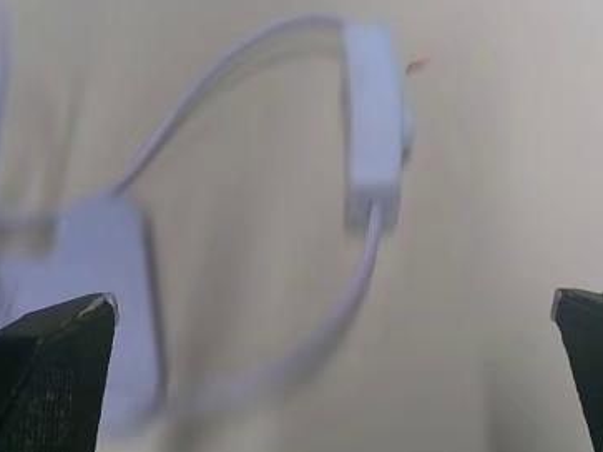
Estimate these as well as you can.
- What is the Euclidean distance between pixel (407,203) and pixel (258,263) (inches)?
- 1.8 in.
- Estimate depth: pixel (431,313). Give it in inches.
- 6.5 in.
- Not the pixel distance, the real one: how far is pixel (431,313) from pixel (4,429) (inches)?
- 4.7 in.
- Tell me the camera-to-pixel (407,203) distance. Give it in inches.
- 7.3 in.
